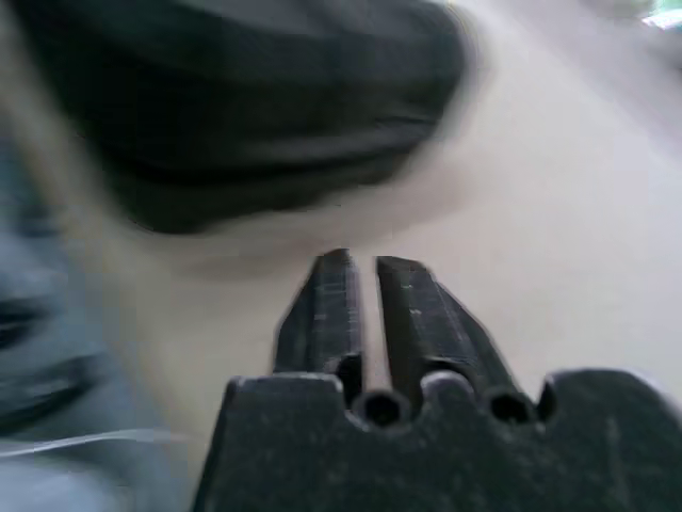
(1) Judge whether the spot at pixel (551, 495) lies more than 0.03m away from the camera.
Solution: Yes
